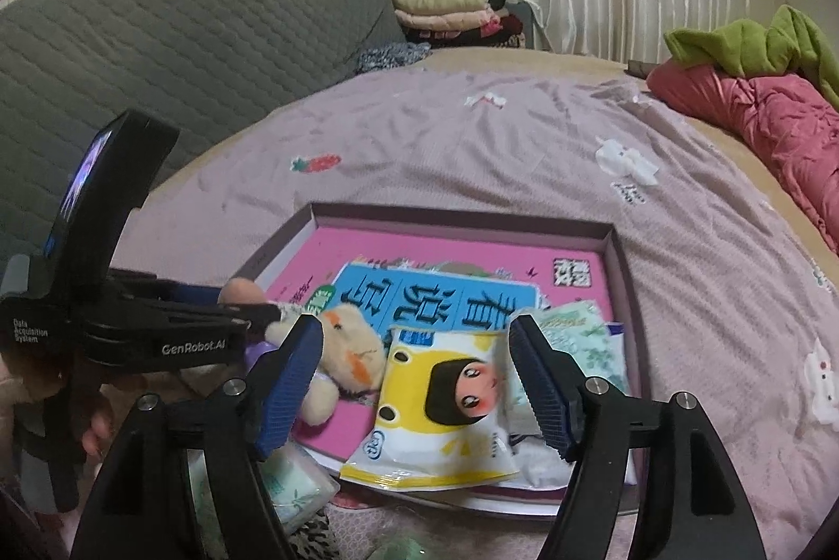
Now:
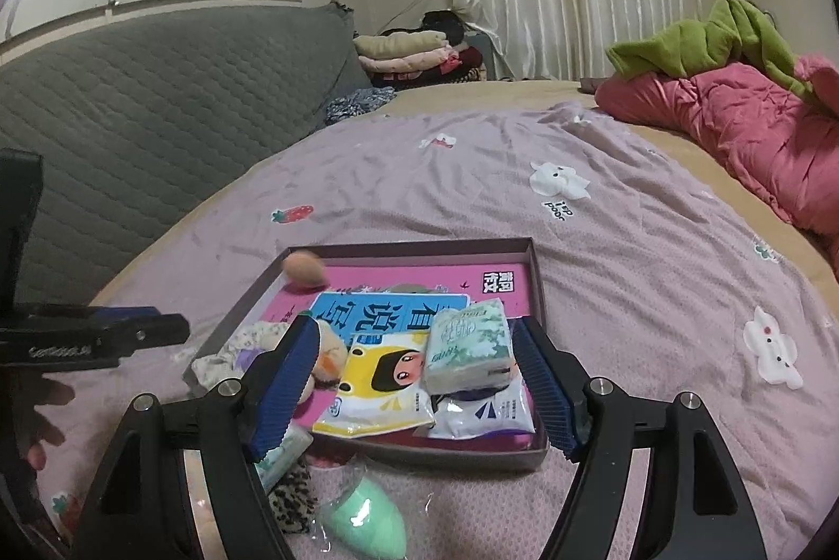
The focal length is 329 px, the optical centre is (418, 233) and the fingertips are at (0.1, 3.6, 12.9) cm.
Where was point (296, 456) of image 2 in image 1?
[316, 509]
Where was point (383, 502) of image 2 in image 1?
out of view
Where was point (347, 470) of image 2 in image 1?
[381, 517]
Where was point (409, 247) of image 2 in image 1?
[461, 217]
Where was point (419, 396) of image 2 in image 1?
[498, 437]
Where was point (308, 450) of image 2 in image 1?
[330, 499]
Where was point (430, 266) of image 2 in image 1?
[488, 243]
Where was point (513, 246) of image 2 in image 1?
[589, 230]
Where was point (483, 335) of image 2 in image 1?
[590, 357]
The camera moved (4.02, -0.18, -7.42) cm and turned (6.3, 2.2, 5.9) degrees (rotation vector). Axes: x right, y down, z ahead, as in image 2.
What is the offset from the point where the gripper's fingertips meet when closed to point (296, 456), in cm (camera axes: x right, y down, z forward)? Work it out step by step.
In image 1: (316, 509)
Lens distortion: too large to triangulate
Depth ≈ 15.6 cm
Right of the camera ≈ -7.4 cm
Down from the camera ≈ 13.5 cm
Offset = (right, down, depth) − fingertips = (-7.4, 13.5, 15.6) − (0.1, 3.6, 12.9) = (-7.5, 9.9, 2.7) cm
If I closed now, would that point be between the fingertips? no
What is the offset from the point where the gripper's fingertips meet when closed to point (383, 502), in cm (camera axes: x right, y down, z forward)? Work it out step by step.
In image 1: out of view, so can't triangulate
Depth ≈ 13.7 cm
Right of the camera ≈ -2.0 cm
Down from the camera ≈ 14.9 cm
Offset = (right, down, depth) − fingertips = (-2.0, 14.9, 13.7) − (0.1, 3.6, 12.9) = (-2.1, 11.3, 0.8) cm
If I closed now, would that point be between the fingertips? no
